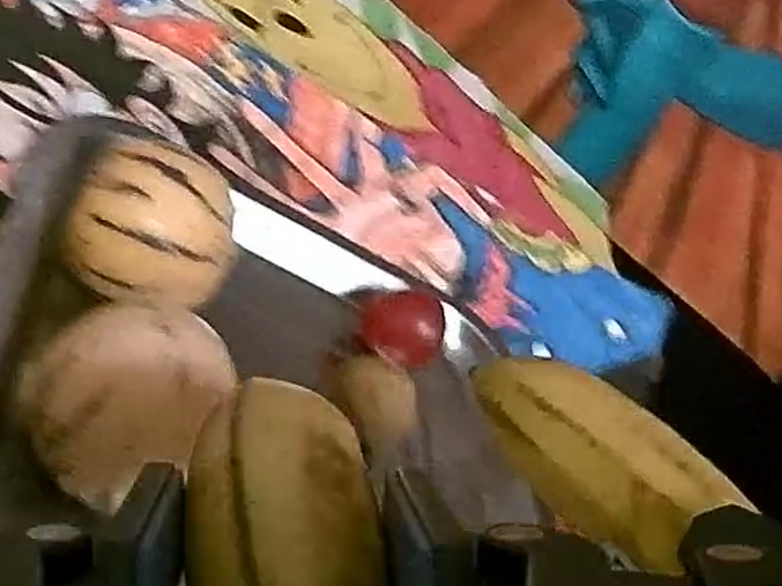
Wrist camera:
Q1. Which way would a fan aimed from the small tan fruit at x=120, y=394 at the red fruit at x=405, y=322 push the air, right or left as seen by the camera?
1) right
2) left
A1. 1

Q2. If you cut the picture in two and binned the half without the small tan fruit at x=120, y=394, which half, right or left, did you bin?
1) left
2) right
A2. 2

Q3. Does the red fruit at x=405, y=322 fail to be nearer the camera than the small tan fruit at x=120, y=394?
1) yes
2) no
A3. 1

Q4. Using a depth slice that isolates whichever of the red fruit at x=405, y=322 and the small tan fruit at x=120, y=394 is nearer, would the slice contain the small tan fruit at x=120, y=394?
1) no
2) yes
A4. 2

